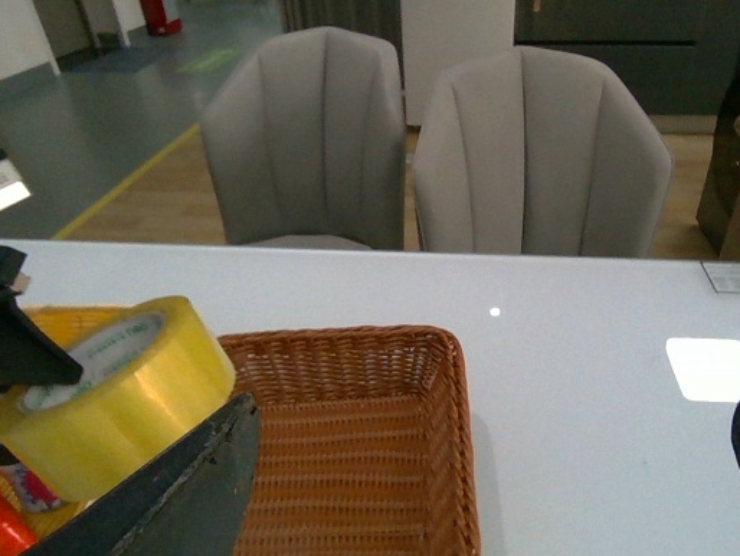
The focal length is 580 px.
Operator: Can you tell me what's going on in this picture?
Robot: A gripper holds a roll of yellow tape beside a brown wicker basket on a white table, with two grey chairs on the far side.
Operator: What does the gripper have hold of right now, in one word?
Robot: Tape
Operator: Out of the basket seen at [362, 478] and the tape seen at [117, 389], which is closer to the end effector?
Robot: The tape is nearer.
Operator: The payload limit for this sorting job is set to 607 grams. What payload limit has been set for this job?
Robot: The payload limit is 607 grams.
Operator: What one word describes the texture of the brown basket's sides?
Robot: Woven
